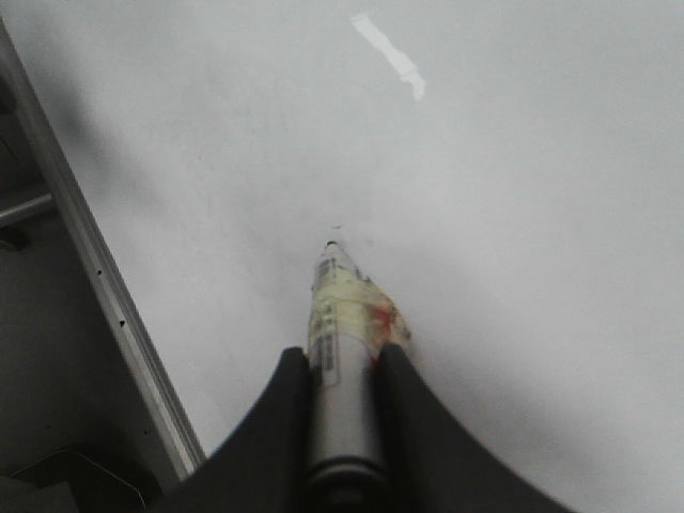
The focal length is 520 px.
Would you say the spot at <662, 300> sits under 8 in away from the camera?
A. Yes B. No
A
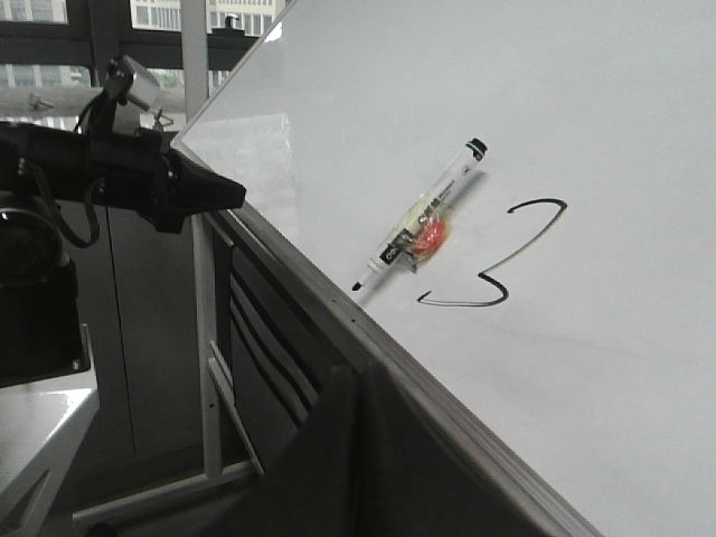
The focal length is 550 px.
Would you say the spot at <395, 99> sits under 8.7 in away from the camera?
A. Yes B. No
B
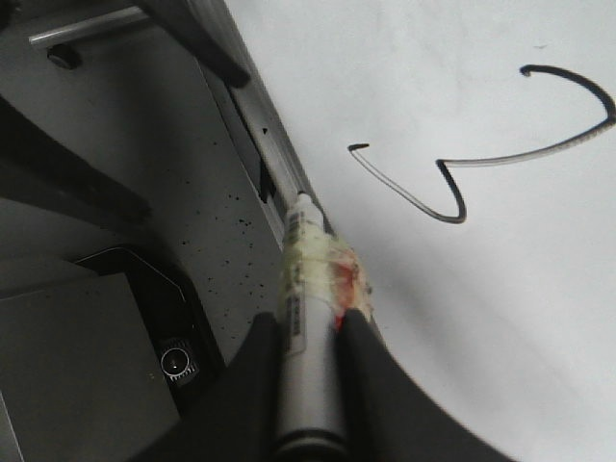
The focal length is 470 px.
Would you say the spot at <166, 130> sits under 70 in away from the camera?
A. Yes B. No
A
